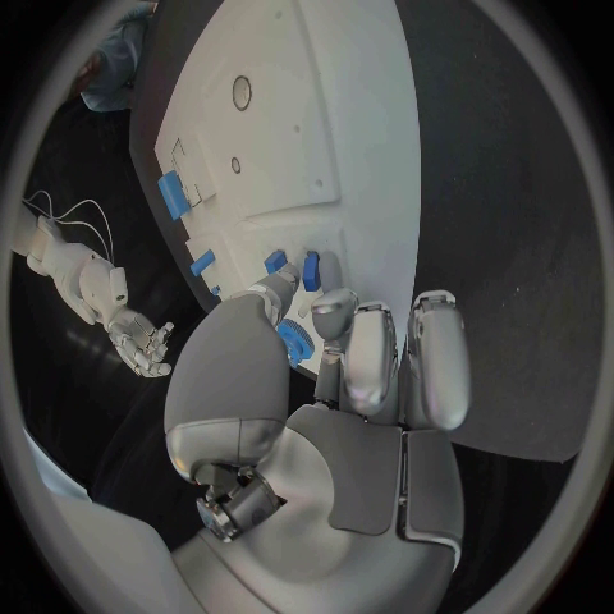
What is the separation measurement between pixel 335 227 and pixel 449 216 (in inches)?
2.89

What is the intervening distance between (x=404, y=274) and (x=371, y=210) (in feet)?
0.14

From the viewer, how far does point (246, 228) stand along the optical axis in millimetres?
175

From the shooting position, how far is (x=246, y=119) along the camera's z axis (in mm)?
95

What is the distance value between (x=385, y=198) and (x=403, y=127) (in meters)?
0.04

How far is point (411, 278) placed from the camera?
0.349 ft

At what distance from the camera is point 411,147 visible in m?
0.07

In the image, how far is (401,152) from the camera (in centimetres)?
6.9

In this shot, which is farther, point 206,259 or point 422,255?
point 206,259

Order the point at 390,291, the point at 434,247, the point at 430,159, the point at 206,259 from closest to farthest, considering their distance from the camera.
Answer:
the point at 430,159 → the point at 434,247 → the point at 390,291 → the point at 206,259

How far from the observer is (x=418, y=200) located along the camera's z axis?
78 millimetres

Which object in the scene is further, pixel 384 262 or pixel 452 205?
pixel 384 262

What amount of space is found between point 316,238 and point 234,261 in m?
0.15

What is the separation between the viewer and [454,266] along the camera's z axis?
0.280 ft

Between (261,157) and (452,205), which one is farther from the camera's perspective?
(261,157)

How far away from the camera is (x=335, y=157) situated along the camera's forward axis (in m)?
0.09

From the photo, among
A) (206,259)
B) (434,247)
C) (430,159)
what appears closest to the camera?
(430,159)

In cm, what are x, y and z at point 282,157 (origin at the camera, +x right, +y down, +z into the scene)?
(-1.8, -8.1, 10.0)

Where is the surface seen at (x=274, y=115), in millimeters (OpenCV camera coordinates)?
(-22, -99, 84)

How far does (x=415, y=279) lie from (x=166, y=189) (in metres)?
0.32

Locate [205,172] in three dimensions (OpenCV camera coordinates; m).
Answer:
(-0.116, -0.121, 0.152)

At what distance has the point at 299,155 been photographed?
0.306 feet

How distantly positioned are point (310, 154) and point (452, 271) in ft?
0.35
